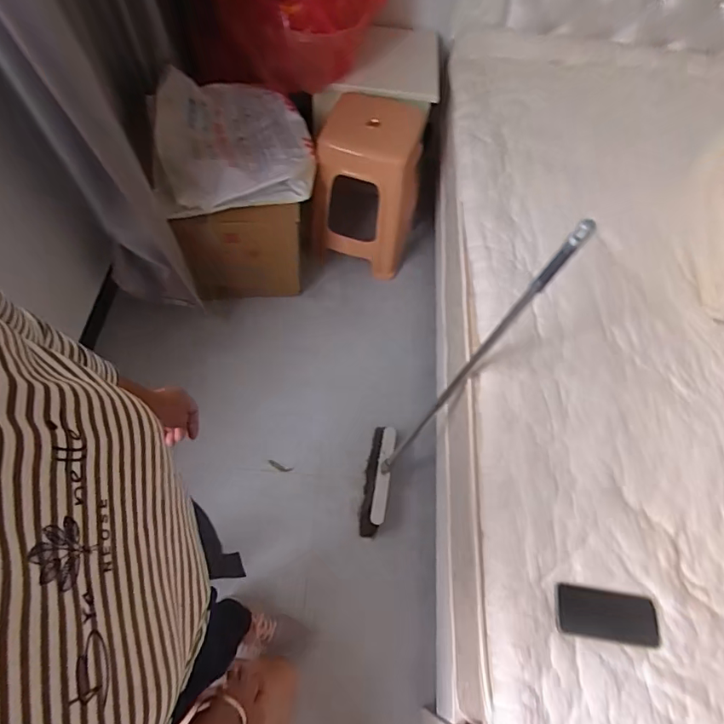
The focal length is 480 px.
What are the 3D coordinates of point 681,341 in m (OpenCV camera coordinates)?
(0.731, -0.048, 1.108)

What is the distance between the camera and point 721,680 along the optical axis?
0.778 m

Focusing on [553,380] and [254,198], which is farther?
[254,198]

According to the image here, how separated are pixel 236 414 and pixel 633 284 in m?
1.136

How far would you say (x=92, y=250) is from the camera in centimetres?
149.1

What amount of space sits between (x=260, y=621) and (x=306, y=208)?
1.147m

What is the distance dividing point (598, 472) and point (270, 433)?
2.962 feet

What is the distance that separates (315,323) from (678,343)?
1.081 meters

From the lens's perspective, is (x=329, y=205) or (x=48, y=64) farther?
(x=329, y=205)

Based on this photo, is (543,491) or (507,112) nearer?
(543,491)

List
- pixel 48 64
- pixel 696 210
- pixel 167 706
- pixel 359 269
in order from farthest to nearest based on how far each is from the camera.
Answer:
pixel 359 269 > pixel 696 210 > pixel 48 64 > pixel 167 706

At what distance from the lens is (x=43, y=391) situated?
0.885ft

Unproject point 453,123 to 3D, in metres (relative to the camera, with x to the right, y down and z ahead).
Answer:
(0.298, -0.775, 1.579)

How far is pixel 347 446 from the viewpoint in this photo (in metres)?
1.471

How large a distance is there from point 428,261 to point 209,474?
3.450 ft

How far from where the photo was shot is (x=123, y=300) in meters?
1.519

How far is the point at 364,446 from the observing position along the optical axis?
1.473 metres

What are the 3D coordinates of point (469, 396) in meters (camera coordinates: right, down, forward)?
(0.236, 0.075, 1.060)

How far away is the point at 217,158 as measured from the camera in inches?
55.60

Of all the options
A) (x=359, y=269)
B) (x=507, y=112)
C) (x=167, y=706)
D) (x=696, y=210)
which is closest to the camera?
(x=167, y=706)

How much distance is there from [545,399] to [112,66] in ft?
5.077

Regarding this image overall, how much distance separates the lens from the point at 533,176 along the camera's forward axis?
4.606ft

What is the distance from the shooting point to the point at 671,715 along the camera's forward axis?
2.470ft
